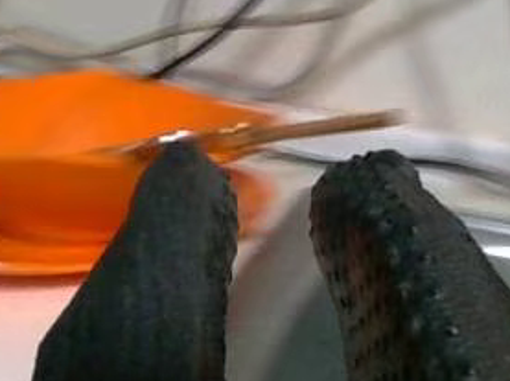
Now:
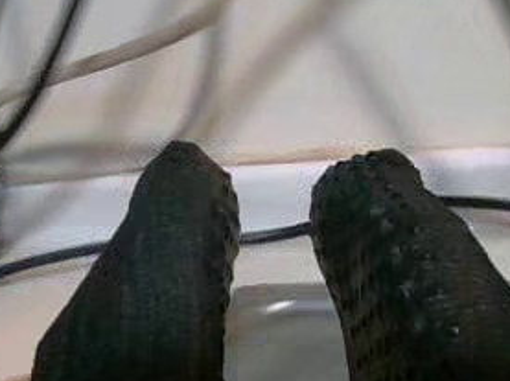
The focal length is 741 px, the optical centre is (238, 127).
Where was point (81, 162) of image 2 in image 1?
[217, 87]
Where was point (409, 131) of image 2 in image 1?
[447, 115]
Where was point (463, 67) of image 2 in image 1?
[495, 81]
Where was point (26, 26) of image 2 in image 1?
out of view
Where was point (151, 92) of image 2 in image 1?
[279, 49]
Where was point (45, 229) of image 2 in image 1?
hidden
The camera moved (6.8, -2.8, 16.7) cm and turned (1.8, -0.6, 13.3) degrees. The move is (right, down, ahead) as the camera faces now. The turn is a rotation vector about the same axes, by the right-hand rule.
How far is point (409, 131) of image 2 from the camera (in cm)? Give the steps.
In image 1: (447, 115)
Lens distortion: small
With the camera's turn undone = (447, 115) rotated by (-1.8, 0.6, -13.3) degrees = (449, 89)
Disparity in y = 89 - 131 = -42 px
Pixels from centre = 89 - 127 = -38 px
Depth = (focal length * move down - pixels from centre * move ahead) / disparity = (741 * (-2.8) - (-38) * 16.7) / (-42) = (-2074.8 - (-634.6)) / (-42) = -1440.2 / (-42) = 34.3 cm
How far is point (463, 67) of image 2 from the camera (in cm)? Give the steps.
In image 1: (495, 81)
Lens distortion: small
With the camera's turn undone = (495, 81) rotated by (-1.8, 0.6, -13.3) degrees = (488, 45)
Disparity in x = 488 - 463 = 25 px
Pixels from centre = 488 - 238 = 250 px
Depth = (focal length * move right - pixels from centre * move ahead) / disparity = (741 * 6.8 - 250 * 16.7) / 25 = (5038.8 - 4175) / 25 = 863.8 / 25 = 34.6 cm
